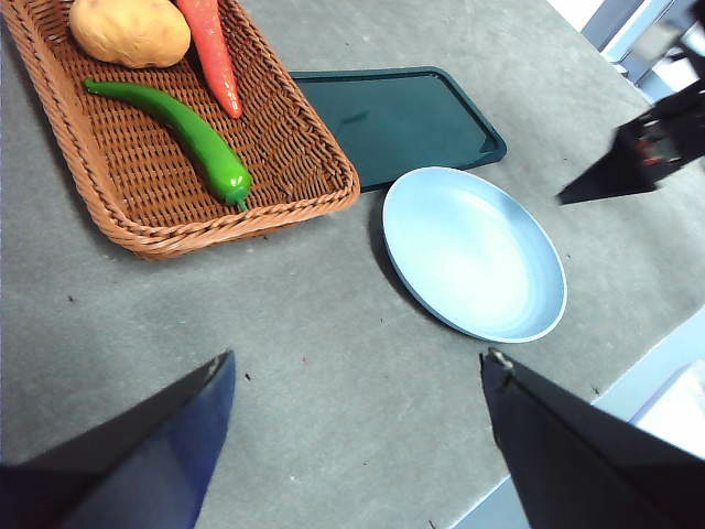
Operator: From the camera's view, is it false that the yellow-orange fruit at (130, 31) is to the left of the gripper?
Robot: No
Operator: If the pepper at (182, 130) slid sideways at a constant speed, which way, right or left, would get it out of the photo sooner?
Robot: Left
